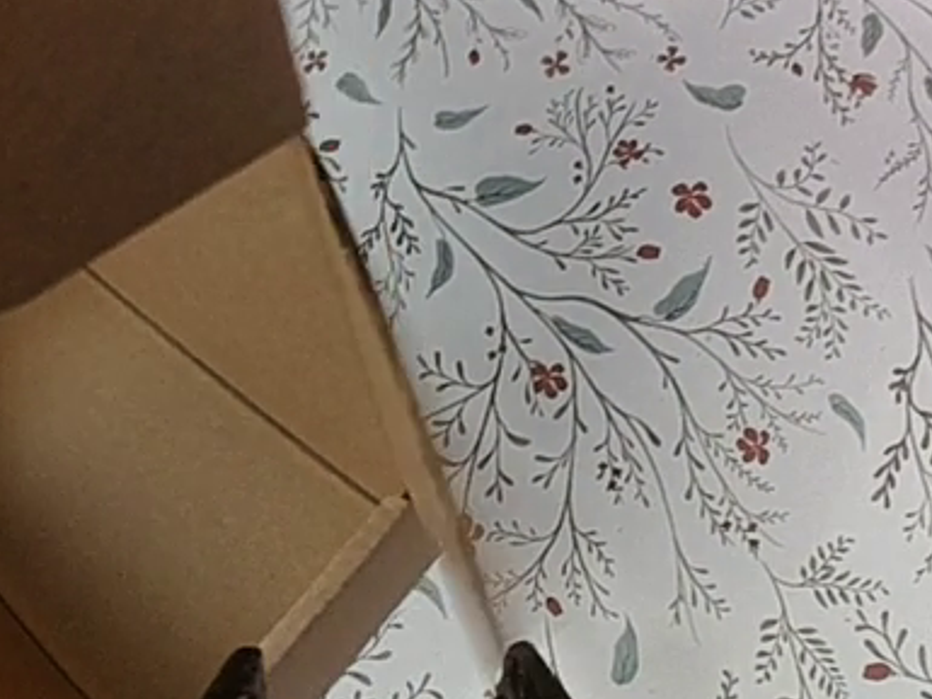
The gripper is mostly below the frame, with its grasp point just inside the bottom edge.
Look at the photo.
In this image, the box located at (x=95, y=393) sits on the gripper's left.
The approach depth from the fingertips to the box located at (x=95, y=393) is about 123 millimetres.
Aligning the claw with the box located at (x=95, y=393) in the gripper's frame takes 78 millimetres to the left and 40 millimetres down.
